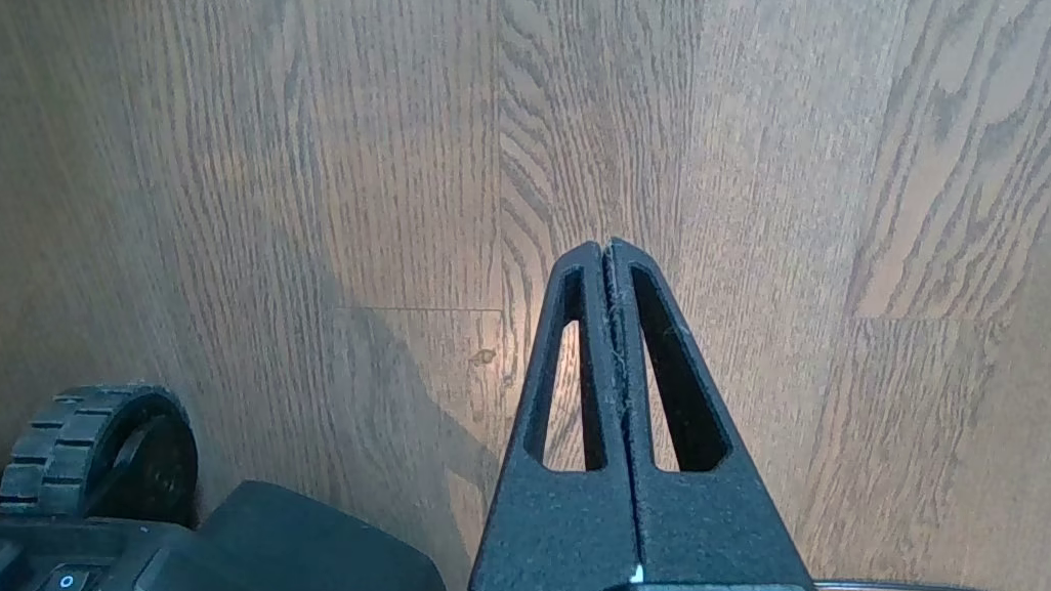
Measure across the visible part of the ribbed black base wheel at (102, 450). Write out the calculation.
True span ≈ 12.2 cm
Edges: (15, 446), (196, 456)
Span in pixels = √((196 - 15)² + (456 - 446)²) = 181 px
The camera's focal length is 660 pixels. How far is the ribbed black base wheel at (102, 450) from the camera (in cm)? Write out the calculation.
Depth = focal length · true span / span in pixels = 660 · 12.2 / 181 = 44.5 cm
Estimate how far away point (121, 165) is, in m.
0.455
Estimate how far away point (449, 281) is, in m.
0.482
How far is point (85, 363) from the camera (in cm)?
52.1
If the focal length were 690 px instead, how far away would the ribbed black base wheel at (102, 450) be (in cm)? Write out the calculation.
Depth = focal length · true span / span in pixels = 690 · 12.2 / 181 = 46.5 cm
